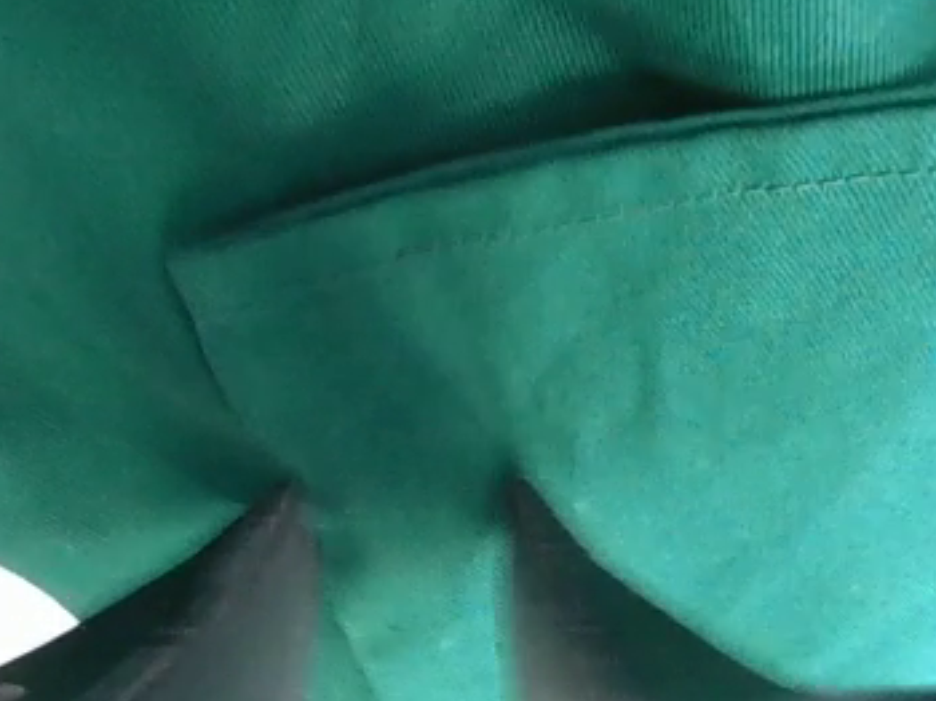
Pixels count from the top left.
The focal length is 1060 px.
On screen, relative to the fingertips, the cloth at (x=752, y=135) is higher.
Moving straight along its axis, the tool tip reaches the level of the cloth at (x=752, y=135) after 0.2 inches.
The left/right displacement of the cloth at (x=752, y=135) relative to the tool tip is 1.4 inches right.
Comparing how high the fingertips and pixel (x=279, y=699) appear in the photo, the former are higher.
